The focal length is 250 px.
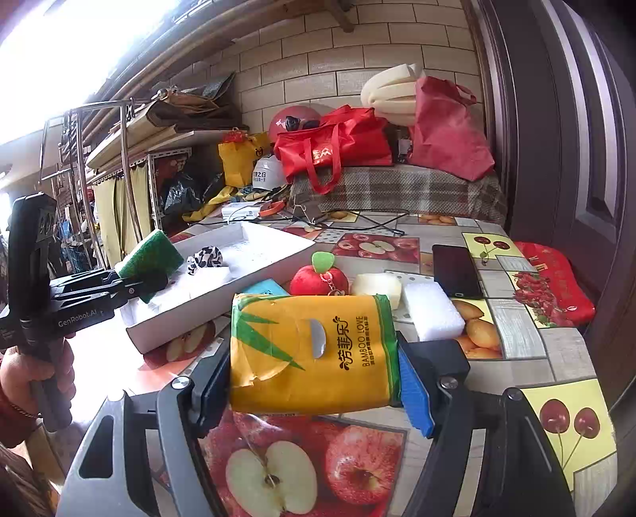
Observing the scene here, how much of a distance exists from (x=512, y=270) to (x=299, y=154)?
2.356ft

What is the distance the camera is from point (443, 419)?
5.6 centimetres

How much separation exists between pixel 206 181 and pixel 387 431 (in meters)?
1.275

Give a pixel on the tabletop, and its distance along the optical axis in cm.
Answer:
(517, 334), 20.2 cm

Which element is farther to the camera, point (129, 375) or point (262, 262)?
point (262, 262)

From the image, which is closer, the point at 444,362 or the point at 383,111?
the point at 444,362

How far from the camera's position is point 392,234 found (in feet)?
1.697

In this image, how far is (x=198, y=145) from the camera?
1163 millimetres

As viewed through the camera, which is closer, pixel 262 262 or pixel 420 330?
pixel 420 330

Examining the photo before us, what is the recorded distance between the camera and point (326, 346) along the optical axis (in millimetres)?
92

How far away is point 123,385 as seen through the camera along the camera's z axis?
182mm

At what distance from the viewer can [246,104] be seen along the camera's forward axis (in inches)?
42.59

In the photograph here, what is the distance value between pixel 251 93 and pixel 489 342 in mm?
1428

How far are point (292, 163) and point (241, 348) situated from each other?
811 millimetres

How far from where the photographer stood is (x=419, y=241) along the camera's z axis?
0.462 m

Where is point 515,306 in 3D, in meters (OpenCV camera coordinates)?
(0.267, 0.049, 0.243)

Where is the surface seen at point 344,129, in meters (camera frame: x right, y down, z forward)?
(0.093, -0.450, 0.691)

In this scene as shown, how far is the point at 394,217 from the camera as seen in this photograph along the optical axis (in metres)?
0.600
